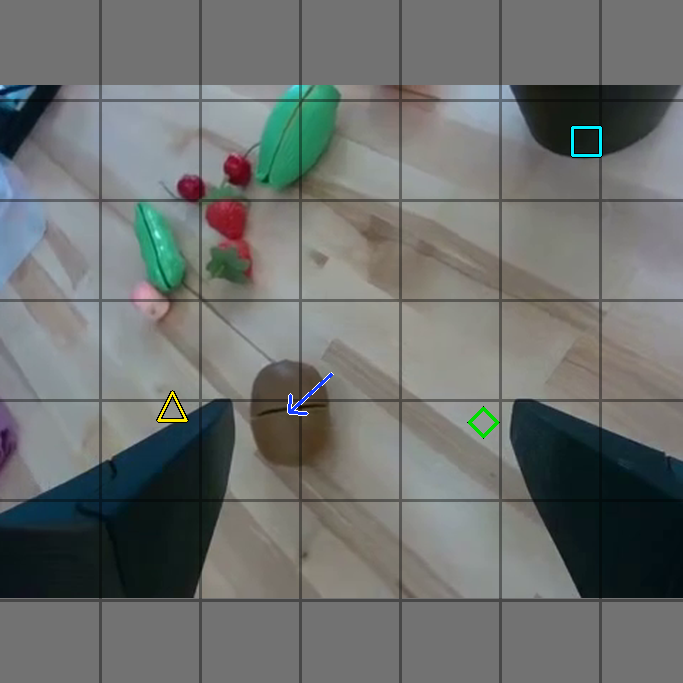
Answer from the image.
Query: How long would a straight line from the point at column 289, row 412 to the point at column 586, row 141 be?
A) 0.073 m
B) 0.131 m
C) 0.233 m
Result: C
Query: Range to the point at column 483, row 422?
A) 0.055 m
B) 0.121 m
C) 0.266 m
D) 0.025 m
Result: C
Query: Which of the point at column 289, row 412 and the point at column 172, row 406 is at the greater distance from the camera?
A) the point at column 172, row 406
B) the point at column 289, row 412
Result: A
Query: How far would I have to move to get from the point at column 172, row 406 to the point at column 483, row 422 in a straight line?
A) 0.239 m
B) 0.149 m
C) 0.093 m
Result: A
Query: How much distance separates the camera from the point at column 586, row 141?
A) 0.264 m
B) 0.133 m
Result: A
